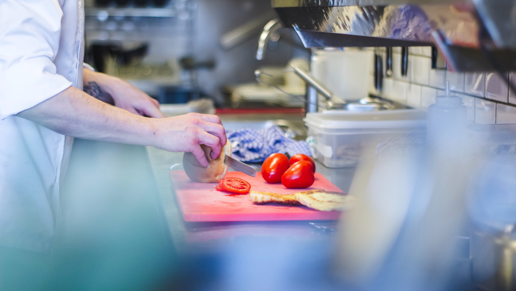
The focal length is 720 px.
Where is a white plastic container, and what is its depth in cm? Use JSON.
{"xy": [356, 131], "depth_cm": 175.3}
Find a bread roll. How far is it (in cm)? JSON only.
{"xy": [211, 169], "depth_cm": 160.0}
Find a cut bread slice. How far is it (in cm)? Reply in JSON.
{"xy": [324, 200], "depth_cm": 143.7}
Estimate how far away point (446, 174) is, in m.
1.280
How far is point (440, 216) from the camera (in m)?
1.231
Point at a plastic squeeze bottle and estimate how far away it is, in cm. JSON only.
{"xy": [446, 120], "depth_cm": 148.4}
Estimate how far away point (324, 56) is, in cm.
220.1
